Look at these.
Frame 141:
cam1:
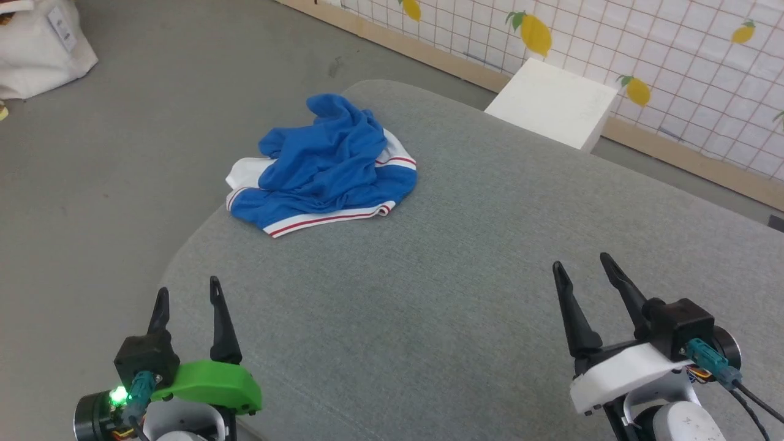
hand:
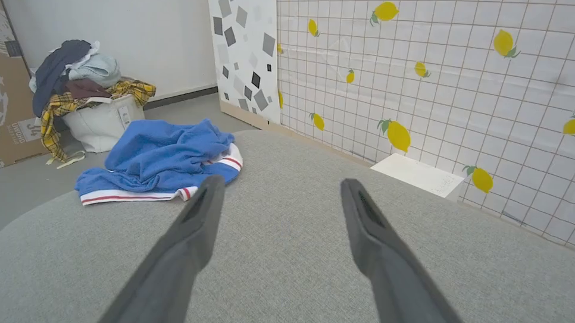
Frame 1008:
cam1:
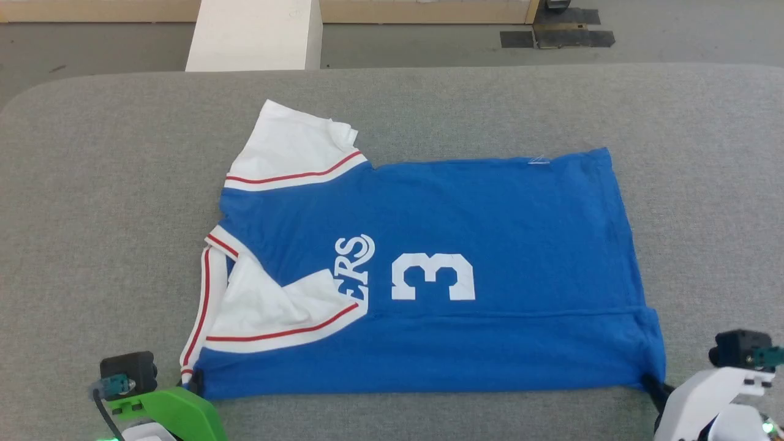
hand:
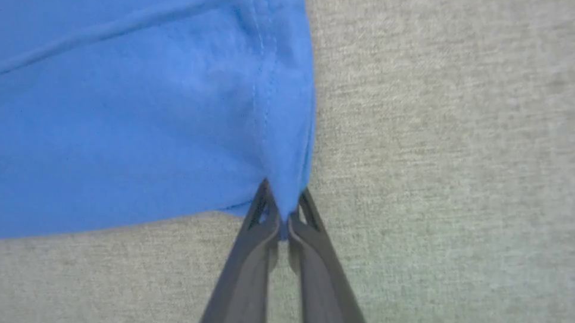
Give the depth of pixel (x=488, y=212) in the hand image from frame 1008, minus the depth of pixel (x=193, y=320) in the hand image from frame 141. -5.8 inches
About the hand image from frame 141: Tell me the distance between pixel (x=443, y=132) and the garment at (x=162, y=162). about 30.0 inches
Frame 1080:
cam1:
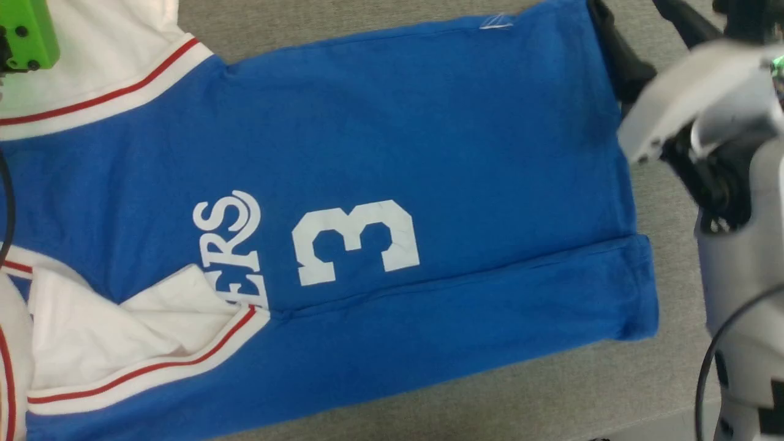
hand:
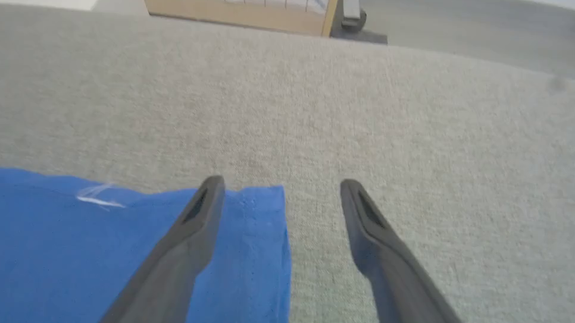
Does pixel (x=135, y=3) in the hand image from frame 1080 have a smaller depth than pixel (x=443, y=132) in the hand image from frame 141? yes
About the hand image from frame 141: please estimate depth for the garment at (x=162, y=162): about 16.4 inches
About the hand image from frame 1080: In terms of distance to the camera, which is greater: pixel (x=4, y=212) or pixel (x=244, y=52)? pixel (x=244, y=52)
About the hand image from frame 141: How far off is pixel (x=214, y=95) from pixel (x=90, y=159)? about 38.6 inches
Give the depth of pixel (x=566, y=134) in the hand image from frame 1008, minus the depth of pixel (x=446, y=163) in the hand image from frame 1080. -3.0 inches
